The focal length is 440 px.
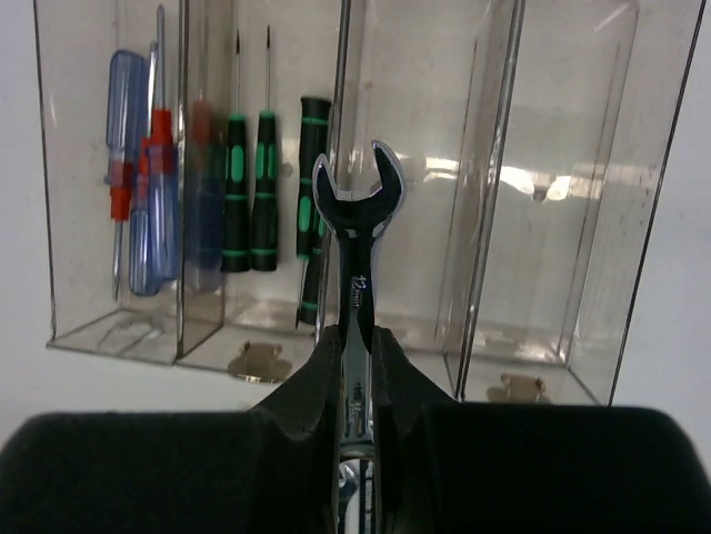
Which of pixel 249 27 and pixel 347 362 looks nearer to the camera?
pixel 347 362

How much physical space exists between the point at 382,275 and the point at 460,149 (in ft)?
0.295

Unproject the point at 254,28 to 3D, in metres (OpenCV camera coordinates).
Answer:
(-0.063, -0.144, 0.258)

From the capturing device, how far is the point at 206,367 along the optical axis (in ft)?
0.794

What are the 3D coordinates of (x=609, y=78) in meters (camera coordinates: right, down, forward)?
(0.142, -0.109, 0.246)

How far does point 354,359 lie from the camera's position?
0.128 meters

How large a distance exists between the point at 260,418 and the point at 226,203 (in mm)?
246

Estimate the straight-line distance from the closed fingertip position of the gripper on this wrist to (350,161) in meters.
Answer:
0.148

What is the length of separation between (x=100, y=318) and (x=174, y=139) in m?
0.129

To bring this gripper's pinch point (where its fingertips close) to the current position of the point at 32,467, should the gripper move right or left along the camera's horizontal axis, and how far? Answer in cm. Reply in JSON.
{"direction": "left", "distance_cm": 2.2}

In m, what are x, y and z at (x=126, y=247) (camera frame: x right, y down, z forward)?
(-0.159, -0.015, 0.294)

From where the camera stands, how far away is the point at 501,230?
0.270 m

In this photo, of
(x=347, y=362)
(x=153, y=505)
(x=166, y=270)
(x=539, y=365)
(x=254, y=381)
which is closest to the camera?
(x=153, y=505)

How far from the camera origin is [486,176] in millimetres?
250

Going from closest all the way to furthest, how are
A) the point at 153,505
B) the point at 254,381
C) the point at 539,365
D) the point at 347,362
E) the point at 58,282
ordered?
the point at 153,505
the point at 347,362
the point at 254,381
the point at 539,365
the point at 58,282

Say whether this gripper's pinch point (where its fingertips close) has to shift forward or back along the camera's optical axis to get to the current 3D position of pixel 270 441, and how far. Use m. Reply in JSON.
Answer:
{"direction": "back", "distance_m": 0.107}

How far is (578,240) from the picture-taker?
0.877 ft

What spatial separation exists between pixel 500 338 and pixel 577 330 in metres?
0.049

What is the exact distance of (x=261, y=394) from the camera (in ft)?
1.020

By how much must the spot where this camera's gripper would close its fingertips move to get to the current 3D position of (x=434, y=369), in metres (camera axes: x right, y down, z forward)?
(0.051, 0.043, 0.142)

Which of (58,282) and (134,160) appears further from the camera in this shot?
(58,282)

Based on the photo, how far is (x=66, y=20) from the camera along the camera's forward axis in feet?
0.882

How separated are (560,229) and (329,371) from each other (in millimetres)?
215

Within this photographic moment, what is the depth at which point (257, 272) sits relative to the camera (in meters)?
0.290

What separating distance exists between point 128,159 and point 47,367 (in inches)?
6.98

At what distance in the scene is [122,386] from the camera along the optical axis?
1.051 feet

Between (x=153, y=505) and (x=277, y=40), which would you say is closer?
(x=153, y=505)
